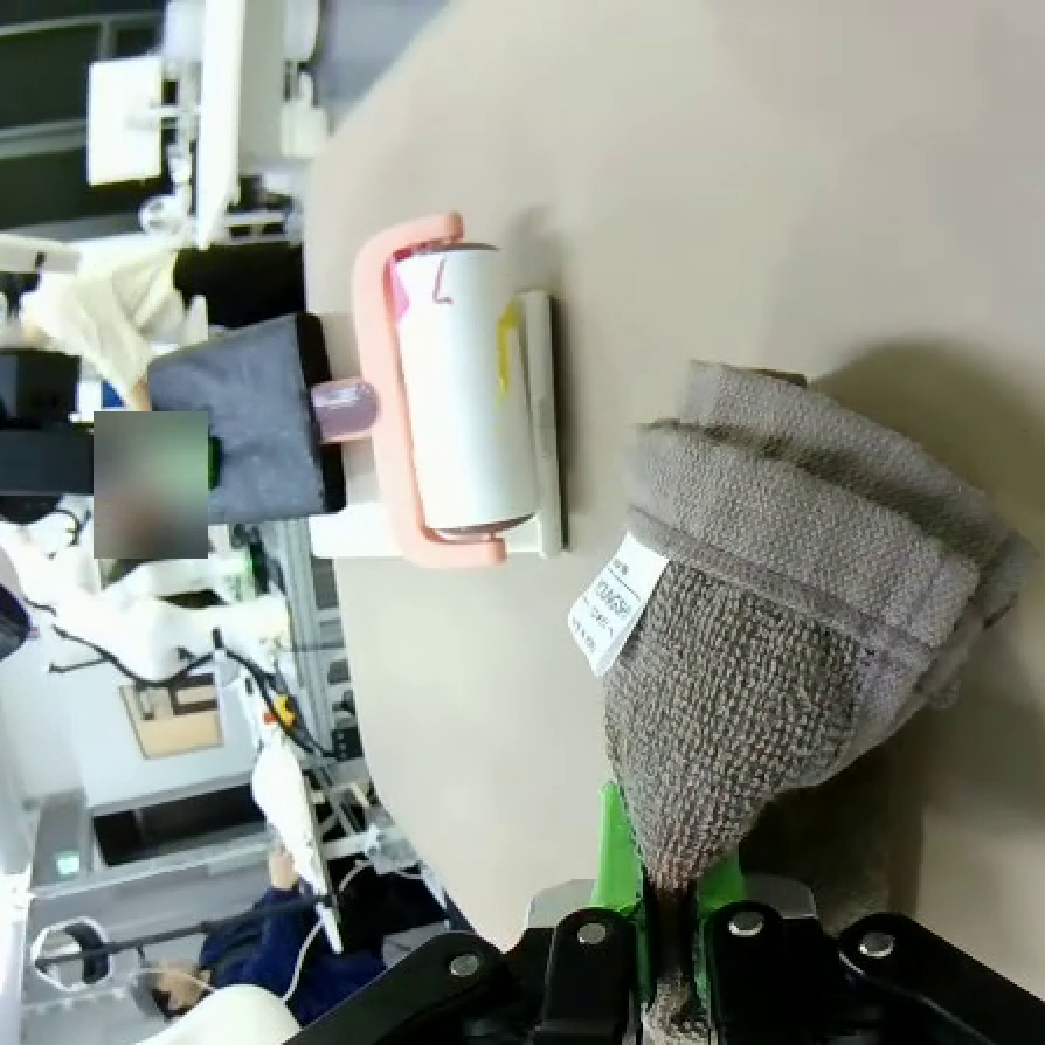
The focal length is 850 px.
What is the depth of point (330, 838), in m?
2.034
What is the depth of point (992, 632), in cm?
18.0
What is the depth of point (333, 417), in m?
0.332
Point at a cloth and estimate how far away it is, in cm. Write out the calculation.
Location: (840, 571)
Opposite edges: (633, 828), (882, 429)
Size in pixels = √((882 − 633)² + (828 − 429)²) = 470 px
True size ≈ 7.1 cm
Distance = focal length × true size / size in pixels = 850 × 7.1 / 470 = 12.8 cm
